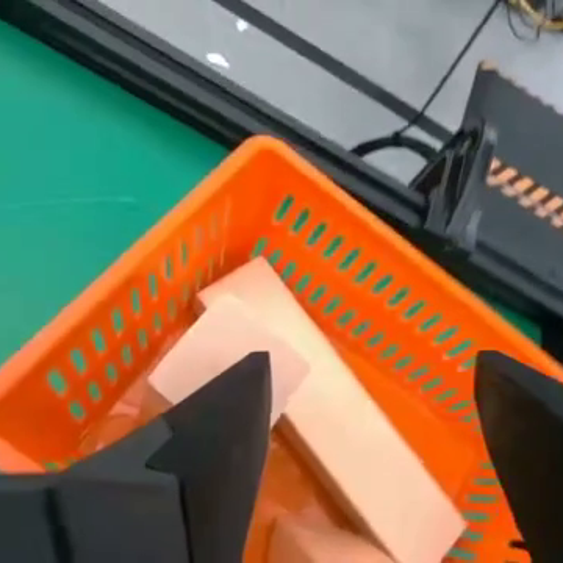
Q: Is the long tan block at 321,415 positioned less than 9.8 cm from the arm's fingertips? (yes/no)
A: yes
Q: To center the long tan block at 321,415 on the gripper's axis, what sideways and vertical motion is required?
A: left by 1.1 cm, down by 4.4 cm
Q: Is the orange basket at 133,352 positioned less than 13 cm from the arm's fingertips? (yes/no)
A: yes
